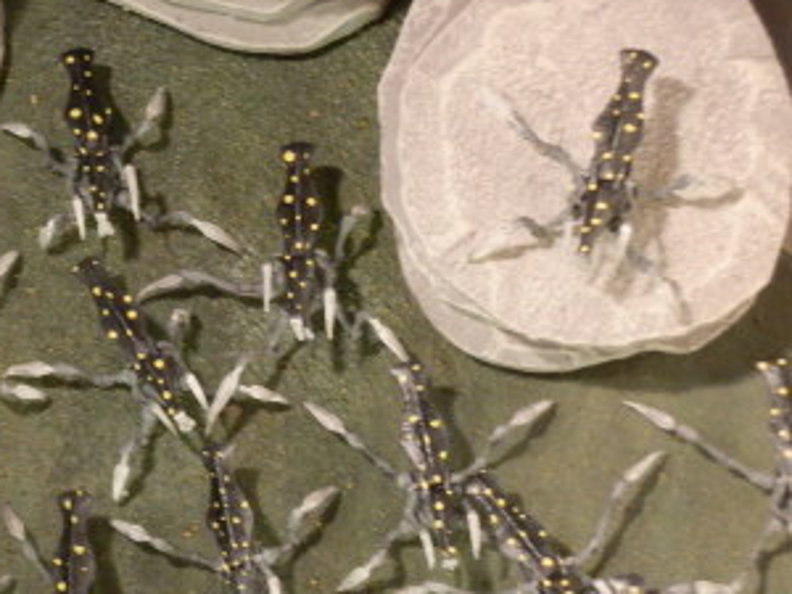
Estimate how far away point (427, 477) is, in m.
0.75
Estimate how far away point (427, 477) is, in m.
0.75
